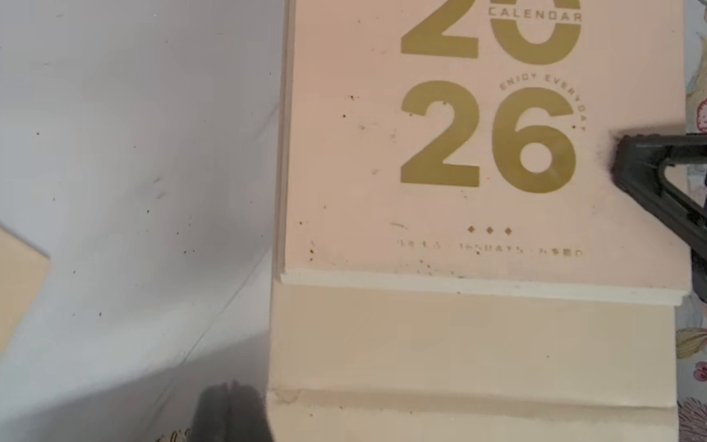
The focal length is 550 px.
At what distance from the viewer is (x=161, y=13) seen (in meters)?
0.284

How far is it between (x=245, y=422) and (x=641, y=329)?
7.28 inches

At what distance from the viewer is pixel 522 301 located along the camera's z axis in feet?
0.723

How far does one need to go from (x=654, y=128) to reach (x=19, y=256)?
25.5cm

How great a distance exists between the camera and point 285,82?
0.199 metres

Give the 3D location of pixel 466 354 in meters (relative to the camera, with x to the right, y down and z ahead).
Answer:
(0.036, 0.041, 0.217)

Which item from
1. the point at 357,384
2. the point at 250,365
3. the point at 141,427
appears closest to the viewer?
the point at 357,384

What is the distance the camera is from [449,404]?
216 millimetres

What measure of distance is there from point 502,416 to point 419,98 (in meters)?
0.107

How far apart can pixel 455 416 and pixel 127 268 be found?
154 mm

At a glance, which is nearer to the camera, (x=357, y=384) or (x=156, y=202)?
(x=357, y=384)

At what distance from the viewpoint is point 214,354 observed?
0.972 ft

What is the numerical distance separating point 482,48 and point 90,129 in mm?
181

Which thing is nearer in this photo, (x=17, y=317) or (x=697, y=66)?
(x=17, y=317)

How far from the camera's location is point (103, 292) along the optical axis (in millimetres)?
252

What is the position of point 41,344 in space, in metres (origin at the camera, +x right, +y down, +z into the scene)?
(-0.136, 0.051, 0.231)

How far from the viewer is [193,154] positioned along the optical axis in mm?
294

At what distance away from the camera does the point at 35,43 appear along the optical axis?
23.2cm

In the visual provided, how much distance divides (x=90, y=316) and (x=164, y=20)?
0.153m

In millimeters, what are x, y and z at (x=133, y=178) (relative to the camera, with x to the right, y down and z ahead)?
(-112, -19, 266)

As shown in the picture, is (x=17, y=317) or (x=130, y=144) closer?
(x=17, y=317)

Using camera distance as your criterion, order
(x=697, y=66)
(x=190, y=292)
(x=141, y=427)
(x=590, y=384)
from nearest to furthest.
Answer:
(x=590, y=384), (x=141, y=427), (x=190, y=292), (x=697, y=66)

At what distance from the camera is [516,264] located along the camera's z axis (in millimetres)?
214
